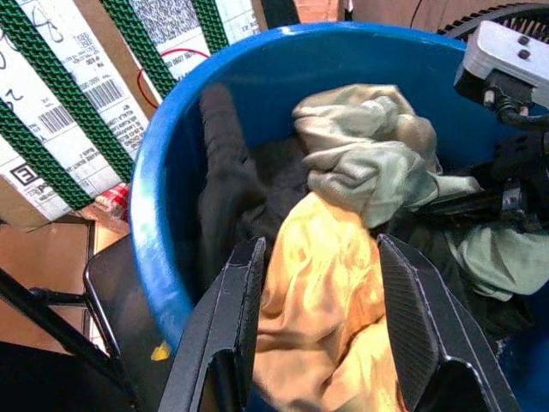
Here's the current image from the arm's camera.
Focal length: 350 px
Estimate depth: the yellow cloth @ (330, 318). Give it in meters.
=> Roughly 0.170 m
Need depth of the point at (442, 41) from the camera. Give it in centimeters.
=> Roughly 26.9 cm
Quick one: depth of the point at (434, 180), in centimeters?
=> Roughly 23.6 cm
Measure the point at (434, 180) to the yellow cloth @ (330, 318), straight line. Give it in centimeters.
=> Roughly 12.7 cm
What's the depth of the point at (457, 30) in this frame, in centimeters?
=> Roughly 38.3 cm
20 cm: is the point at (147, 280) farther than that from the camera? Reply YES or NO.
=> NO
